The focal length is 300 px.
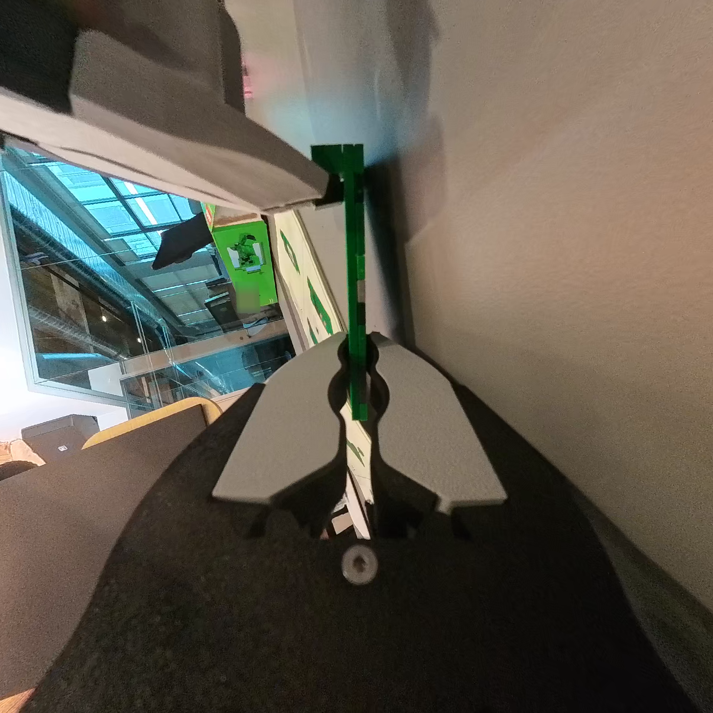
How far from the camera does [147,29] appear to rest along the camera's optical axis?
62mm

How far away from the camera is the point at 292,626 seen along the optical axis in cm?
4.3

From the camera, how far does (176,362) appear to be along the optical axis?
358.0 cm

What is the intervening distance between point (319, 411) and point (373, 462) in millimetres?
21

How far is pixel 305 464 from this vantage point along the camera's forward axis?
0.07 meters

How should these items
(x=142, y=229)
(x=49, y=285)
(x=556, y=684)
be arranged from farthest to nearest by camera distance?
(x=142, y=229) → (x=49, y=285) → (x=556, y=684)

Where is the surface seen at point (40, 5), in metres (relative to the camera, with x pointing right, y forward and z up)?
(-0.054, 0.051, 0.060)

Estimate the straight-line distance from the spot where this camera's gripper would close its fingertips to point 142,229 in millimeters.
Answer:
6314

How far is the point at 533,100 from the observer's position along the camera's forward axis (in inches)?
2.05

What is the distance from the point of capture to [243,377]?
426.8 cm

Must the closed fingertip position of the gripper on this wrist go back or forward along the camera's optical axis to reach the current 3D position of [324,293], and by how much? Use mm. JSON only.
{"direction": "forward", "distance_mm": 79}

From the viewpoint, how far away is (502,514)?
6.1 cm

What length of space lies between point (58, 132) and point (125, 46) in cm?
2.6

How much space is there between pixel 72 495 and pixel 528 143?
0.65 m

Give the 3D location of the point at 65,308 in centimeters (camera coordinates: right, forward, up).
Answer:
(-360.2, 370.3, 59.1)

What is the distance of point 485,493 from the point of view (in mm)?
65

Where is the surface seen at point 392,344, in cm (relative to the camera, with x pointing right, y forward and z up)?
(1.4, 11.6, 0.5)

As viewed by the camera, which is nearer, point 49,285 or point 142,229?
point 49,285

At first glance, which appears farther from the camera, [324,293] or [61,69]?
[324,293]

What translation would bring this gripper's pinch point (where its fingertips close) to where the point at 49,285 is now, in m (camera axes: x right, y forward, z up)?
(-3.671, 3.434, 0.837)

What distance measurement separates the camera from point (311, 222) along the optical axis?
213mm

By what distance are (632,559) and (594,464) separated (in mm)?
20

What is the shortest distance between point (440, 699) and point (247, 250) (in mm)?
507

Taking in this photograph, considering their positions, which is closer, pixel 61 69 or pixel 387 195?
pixel 61 69

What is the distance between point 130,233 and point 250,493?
6394mm

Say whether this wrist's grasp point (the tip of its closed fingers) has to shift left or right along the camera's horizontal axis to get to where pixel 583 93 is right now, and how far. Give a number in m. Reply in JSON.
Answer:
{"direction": "right", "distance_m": 0.034}

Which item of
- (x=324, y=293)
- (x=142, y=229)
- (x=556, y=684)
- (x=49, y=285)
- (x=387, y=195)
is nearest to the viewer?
(x=556, y=684)
